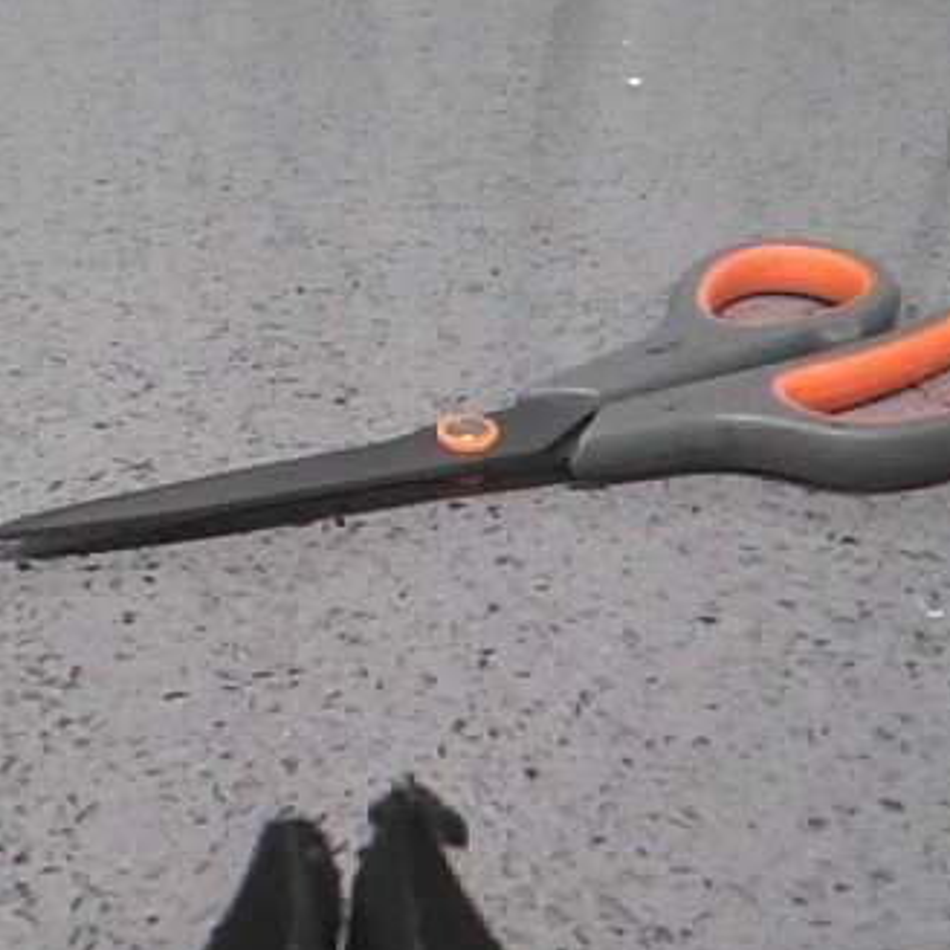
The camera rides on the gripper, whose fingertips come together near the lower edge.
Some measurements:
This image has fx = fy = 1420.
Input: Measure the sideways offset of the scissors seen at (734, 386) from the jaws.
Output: 2.8 inches to the right
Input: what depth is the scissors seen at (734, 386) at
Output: Approx. 9.9 inches
